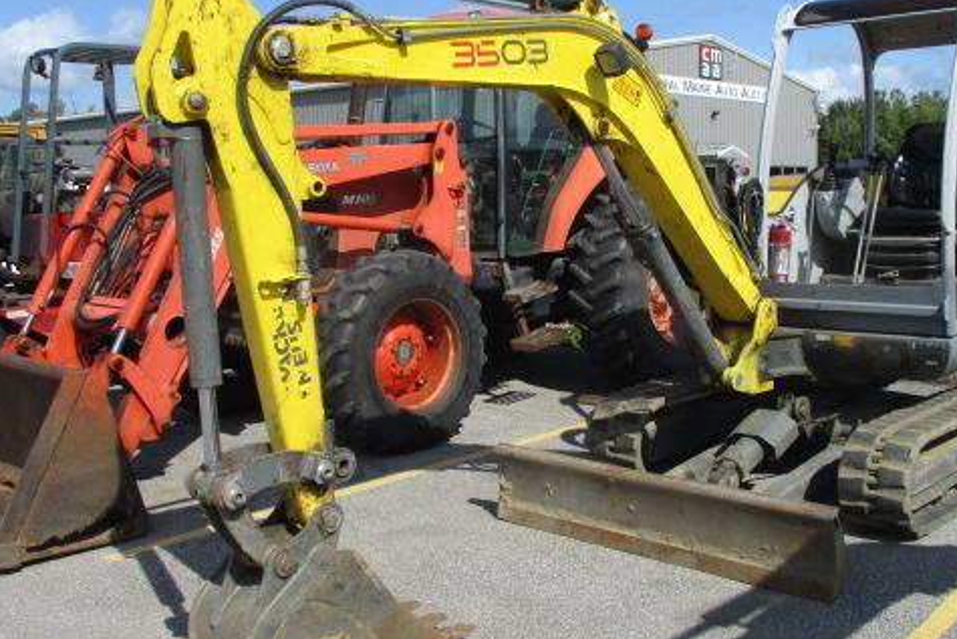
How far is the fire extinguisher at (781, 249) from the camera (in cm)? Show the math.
Opposite edges: (780, 217), (780, 281)
Real size ~ 39.4 cm
Size in pixels = 281 - 217 = 64 px
Focal length ~ 1060 px
Distance from the camera = focal length * real size / size in pixels = 1060 * 39.4 / 64 = 652.6 cm
